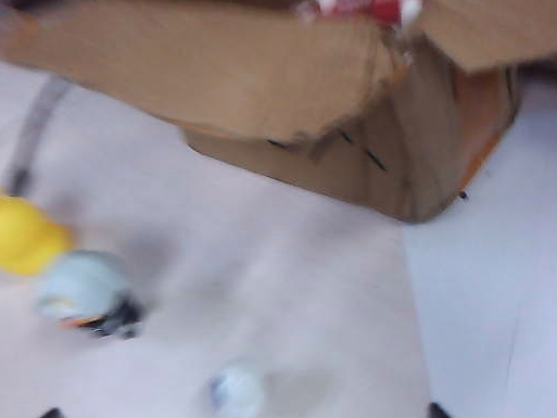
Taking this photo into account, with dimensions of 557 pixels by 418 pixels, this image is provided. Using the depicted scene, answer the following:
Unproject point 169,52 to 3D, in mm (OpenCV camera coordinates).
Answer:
(-46, -67, 215)

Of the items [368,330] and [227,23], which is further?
[368,330]

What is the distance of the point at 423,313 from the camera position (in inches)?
9.79

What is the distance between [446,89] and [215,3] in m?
0.200

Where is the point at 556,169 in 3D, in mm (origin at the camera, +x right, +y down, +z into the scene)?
(166, -23, 291)

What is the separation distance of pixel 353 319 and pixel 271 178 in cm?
11.8

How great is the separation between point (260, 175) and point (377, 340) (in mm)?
141

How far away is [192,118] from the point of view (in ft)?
0.646

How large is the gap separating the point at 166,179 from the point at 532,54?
0.818 feet

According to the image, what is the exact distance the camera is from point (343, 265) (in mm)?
276

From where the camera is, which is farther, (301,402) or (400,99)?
(301,402)

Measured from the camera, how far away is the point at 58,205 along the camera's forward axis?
354 mm

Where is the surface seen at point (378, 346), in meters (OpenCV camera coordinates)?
(0.050, 0.068, 0.242)

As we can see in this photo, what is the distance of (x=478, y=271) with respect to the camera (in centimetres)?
25.8

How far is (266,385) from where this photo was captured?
24.1 cm

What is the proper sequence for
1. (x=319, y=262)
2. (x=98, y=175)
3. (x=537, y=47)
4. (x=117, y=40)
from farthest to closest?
1. (x=98, y=175)
2. (x=319, y=262)
3. (x=117, y=40)
4. (x=537, y=47)

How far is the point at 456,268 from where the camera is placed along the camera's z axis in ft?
0.858

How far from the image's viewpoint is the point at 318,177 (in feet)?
0.991

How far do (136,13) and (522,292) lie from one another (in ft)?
0.758

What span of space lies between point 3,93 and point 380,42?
410 millimetres

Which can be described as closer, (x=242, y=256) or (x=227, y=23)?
(x=227, y=23)

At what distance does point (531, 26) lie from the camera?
16.9 centimetres

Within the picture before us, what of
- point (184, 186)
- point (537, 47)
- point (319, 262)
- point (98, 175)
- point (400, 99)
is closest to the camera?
point (537, 47)
